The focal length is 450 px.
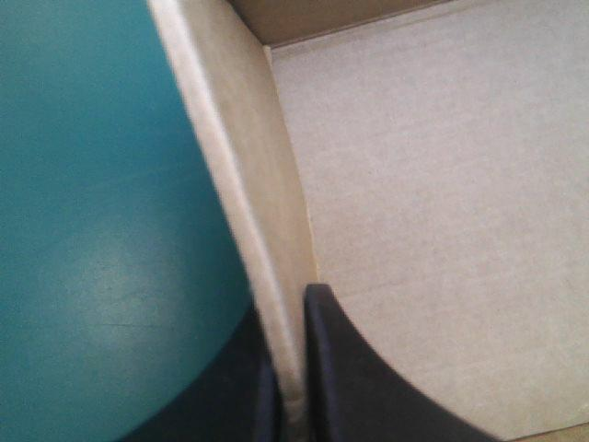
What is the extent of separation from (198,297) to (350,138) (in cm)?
8.7

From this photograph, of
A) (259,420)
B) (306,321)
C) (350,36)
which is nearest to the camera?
(259,420)

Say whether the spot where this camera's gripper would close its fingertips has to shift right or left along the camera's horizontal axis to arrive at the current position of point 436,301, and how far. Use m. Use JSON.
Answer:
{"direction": "right", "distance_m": 0.055}

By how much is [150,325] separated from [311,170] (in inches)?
3.54

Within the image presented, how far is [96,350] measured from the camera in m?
0.186

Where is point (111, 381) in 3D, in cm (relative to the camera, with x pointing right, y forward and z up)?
(-7.3, 18.7, -7.5)

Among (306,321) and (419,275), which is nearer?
(306,321)

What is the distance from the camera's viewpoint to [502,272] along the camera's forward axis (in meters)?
0.175

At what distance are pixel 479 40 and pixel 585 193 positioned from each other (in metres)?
0.069

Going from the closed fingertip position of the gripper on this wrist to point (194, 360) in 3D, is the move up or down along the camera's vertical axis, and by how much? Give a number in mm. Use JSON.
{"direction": "down", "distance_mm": 34}

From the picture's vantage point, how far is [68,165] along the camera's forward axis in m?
0.182

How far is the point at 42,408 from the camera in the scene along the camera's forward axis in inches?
7.43

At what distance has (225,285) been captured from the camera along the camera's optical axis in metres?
0.183

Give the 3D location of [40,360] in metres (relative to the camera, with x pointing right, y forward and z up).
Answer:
(-0.102, 0.187, -0.066)

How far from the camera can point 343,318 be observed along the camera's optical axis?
0.317 ft

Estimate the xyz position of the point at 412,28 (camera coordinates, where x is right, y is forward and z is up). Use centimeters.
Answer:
(4.4, 16.7, 6.2)

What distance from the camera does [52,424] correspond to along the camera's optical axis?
7.44 inches

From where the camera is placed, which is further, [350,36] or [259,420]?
[350,36]

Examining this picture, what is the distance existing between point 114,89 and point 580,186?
0.180 m

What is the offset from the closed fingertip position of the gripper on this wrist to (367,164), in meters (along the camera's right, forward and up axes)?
(0.028, 0.052, 0.044)

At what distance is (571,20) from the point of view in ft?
0.548

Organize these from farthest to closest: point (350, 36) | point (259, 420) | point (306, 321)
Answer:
point (350, 36) > point (306, 321) > point (259, 420)

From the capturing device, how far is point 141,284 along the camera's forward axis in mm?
183

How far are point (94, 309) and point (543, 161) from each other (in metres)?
0.183

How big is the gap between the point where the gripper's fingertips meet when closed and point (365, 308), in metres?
0.064
